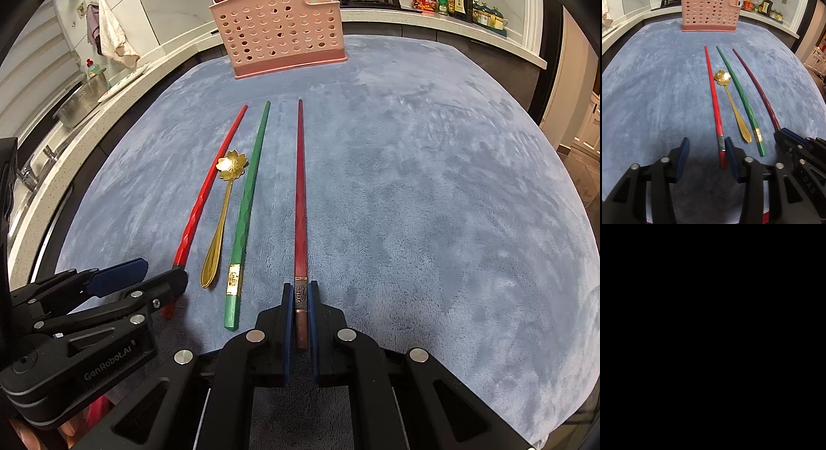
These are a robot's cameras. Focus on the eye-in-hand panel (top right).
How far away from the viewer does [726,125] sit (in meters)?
0.136

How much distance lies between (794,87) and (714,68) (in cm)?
19.6

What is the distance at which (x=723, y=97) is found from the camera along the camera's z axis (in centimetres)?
15.5

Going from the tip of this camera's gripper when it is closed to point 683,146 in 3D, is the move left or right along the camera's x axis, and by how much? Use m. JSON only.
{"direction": "left", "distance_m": 0.020}

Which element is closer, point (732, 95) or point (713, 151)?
point (713, 151)

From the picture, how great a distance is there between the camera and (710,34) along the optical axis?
0.254 meters

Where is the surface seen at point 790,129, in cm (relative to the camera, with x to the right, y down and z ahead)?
(13.2, 2.9, 14.6)

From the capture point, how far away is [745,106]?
0.490ft

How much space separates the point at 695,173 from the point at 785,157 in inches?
5.09

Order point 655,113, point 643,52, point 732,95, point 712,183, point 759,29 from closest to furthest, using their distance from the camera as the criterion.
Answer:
point 712,183, point 655,113, point 732,95, point 643,52, point 759,29

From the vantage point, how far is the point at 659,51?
0.637ft

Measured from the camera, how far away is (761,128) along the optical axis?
0.460 feet

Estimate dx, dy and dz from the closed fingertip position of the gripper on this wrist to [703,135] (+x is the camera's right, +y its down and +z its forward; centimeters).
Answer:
(-0.4, -0.7, -0.3)

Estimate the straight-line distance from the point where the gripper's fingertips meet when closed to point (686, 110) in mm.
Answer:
46

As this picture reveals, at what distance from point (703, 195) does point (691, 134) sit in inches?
3.03

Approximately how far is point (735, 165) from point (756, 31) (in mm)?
511

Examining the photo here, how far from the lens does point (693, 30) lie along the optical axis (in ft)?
0.837

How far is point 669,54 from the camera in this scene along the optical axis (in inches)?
7.48

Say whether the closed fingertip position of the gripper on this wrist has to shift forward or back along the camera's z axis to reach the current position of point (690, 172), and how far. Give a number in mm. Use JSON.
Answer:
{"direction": "back", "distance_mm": 25}

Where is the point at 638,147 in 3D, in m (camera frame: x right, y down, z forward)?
(-0.097, 0.047, 0.106)

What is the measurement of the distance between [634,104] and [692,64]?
12.4cm

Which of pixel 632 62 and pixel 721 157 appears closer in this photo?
pixel 721 157

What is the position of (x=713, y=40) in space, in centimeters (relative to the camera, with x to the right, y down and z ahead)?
(0.1, -19.1, 23.6)

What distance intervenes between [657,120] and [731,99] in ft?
0.357

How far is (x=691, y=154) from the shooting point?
0.376ft

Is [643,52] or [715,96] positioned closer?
[715,96]

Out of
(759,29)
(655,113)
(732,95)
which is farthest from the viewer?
(759,29)
